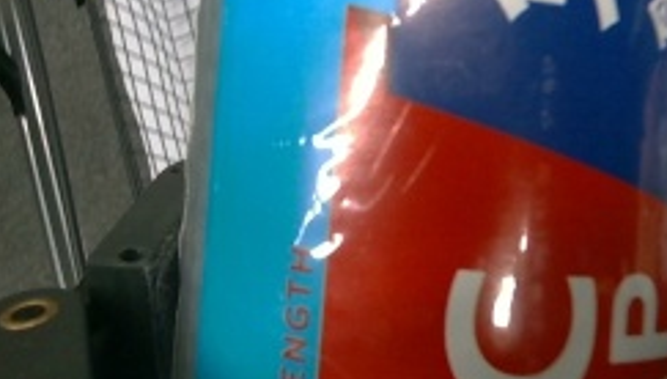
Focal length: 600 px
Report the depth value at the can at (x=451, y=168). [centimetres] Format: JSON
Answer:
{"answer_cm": 5.4}
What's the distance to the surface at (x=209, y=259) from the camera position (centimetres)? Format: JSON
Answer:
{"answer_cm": 6.2}
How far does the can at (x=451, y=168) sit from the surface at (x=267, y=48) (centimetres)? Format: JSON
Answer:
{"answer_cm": 2.1}
